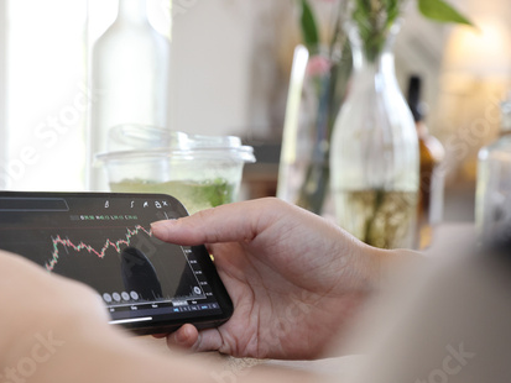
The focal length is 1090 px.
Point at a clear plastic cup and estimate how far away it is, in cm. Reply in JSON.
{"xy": [176, 164], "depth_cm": 68.8}
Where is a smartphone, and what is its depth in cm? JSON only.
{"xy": [97, 250], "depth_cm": 57.0}
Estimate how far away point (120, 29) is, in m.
0.766
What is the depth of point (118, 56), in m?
0.767
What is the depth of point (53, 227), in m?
0.562
